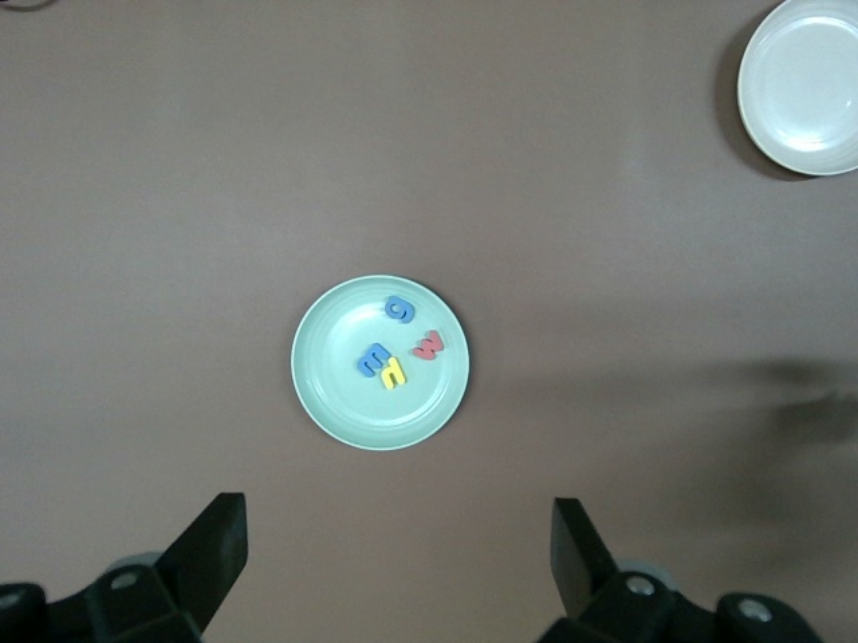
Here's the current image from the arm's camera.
Question: Assuming the cream plate near [802, 85] stays put, should the green plate near [334, 391] be carried down or up in the picture to reach it?
Answer: up

Question: To move the cream plate near [802, 85] onto the spot where the red letter near [429, 346] is, which way and how far in camera left/right, up/down and forward/back? Give it in centimeters. A rough figure will do. Use signs: + is right and down and forward.
Answer: [-42, 29, 2]

Question: For the cream plate near [802, 85], the stationary target, which direction must the green plate near [334, 391] be moved horizontally in the image?
Answer: right

Question: Looking at this image, is the green plate near [334, 391] narrow enough for a gripper whose fingers open to 15 cm? (Y/N)
Answer: N

